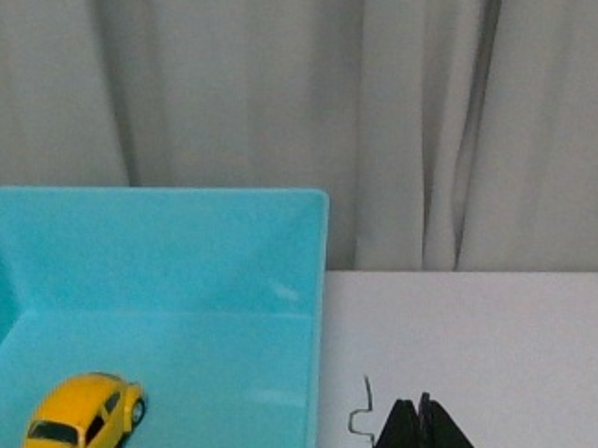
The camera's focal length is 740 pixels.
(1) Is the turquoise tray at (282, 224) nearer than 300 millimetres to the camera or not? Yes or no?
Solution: no
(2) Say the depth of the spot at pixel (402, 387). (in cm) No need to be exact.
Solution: 49 centimetres
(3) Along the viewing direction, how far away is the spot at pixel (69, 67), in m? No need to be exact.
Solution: 0.51 metres
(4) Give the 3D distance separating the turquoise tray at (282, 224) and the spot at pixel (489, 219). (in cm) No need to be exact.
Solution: 17 centimetres
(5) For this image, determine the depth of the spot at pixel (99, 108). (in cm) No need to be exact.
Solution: 53 centimetres
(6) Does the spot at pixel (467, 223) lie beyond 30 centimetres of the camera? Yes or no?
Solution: yes
